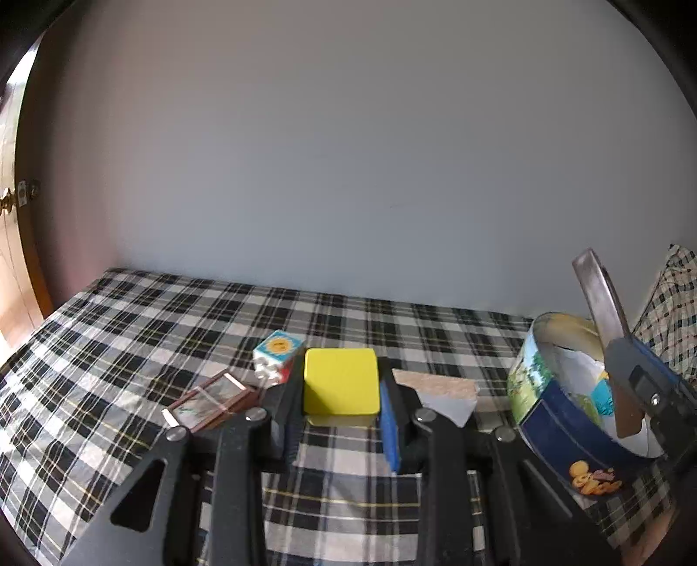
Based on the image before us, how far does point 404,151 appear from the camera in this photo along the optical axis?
299 millimetres

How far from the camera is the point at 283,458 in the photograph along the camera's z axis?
0.219 ft

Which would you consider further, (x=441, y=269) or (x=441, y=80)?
(x=441, y=269)

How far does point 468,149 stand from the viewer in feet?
0.944

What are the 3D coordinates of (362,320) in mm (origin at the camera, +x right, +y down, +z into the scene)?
(28, 28, 342)

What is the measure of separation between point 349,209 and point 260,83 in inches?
8.74

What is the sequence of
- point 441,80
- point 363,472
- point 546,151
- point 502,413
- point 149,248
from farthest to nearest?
point 149,248 > point 546,151 > point 441,80 > point 502,413 > point 363,472

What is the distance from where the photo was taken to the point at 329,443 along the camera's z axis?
7.24 inches

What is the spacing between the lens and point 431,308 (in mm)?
390

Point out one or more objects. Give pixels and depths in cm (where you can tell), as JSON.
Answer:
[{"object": "brown windowed box", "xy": [209, 401], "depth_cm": 18.1}, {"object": "wooden door", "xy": [13, 279]}, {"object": "plaid cloth", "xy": [131, 348], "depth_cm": 22.9}, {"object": "beige-topped white box", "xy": [436, 385], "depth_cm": 19.5}, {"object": "round biscuit tin", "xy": [562, 431]}, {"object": "printed toy block", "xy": [279, 348], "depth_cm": 23.0}]

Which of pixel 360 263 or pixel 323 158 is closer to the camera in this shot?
pixel 323 158

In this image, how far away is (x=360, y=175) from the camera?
319 mm

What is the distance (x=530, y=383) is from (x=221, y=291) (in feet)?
1.317

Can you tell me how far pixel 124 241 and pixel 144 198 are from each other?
0.102 meters

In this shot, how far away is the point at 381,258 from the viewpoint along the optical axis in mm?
370

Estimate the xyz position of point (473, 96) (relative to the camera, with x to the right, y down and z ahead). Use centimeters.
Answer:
(17.9, -27.2, 24.7)

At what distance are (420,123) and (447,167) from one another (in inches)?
2.73

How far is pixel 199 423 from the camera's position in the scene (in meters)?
0.161
